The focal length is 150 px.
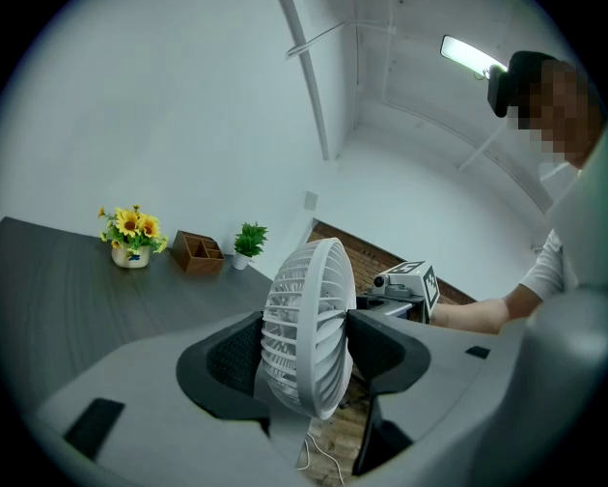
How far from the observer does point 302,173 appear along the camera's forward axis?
4.344 ft

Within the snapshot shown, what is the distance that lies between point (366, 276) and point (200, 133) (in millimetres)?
1897

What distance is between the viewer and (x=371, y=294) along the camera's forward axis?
219mm

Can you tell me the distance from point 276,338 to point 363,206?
1.725m

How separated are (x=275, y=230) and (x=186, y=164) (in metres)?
0.974

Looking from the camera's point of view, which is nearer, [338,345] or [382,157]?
[338,345]

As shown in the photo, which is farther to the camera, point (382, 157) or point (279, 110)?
point (382, 157)

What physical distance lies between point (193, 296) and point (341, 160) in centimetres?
199.6

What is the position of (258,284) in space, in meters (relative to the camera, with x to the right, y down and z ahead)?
(-0.251, 0.226, 0.761)

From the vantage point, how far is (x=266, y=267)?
1179 mm

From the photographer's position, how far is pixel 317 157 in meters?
1.406

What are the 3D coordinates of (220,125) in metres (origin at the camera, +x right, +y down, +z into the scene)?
(-0.367, -0.521, 0.476)

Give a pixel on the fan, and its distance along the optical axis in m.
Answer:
(308, 324), 0.063 m

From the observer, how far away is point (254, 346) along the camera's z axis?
7.2 cm

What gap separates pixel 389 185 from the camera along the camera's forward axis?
5.001ft

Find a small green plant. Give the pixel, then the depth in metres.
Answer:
(250, 242), 0.777 metres

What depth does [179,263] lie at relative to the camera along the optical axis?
47.9 cm

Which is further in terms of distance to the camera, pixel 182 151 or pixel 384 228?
pixel 384 228

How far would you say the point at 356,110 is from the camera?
58.26 inches
